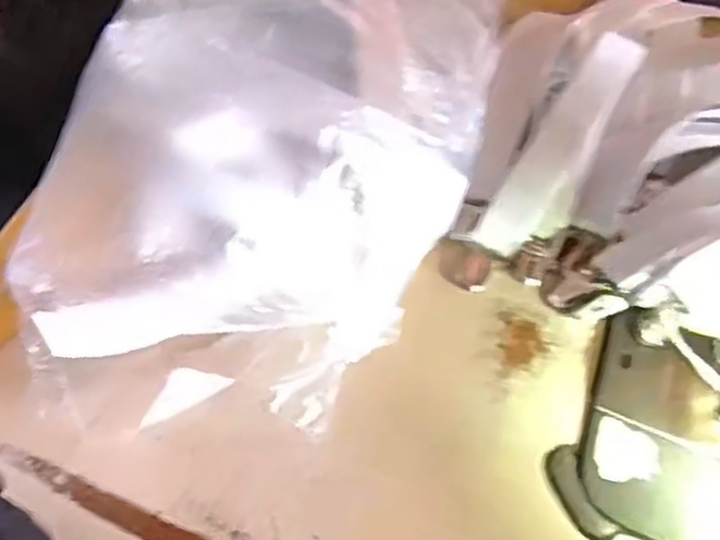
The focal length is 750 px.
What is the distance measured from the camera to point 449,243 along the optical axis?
42.2 cm

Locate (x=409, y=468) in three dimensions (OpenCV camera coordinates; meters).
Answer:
(0.021, 0.090, 0.349)

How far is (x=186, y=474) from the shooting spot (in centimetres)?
33.6

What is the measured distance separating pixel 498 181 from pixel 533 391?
11.6cm

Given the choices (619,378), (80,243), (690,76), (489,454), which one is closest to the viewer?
(80,243)

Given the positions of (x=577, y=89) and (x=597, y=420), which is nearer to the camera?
(x=597, y=420)

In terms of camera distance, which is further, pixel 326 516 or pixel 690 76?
pixel 690 76

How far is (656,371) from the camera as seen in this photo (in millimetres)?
403

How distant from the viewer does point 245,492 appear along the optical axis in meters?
0.335

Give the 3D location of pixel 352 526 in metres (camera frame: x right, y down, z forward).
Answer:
(-0.004, 0.112, 0.334)

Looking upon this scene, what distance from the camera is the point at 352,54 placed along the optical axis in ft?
1.294

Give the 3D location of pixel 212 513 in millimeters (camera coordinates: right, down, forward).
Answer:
(-65, 107, 328)

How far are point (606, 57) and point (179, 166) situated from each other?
0.256 metres

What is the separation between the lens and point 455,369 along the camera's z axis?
1.248ft

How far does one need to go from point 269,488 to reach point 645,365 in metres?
0.201

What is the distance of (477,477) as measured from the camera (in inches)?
13.89

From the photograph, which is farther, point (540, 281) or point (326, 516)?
point (540, 281)

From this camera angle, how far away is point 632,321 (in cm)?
41.4

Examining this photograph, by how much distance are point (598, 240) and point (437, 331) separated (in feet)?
0.344

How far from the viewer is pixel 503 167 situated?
42.8 centimetres

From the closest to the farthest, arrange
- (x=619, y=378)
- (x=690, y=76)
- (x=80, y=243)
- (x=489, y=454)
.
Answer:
(x=80, y=243), (x=489, y=454), (x=619, y=378), (x=690, y=76)

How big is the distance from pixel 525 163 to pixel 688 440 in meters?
0.159

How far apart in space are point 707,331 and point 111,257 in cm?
30.6
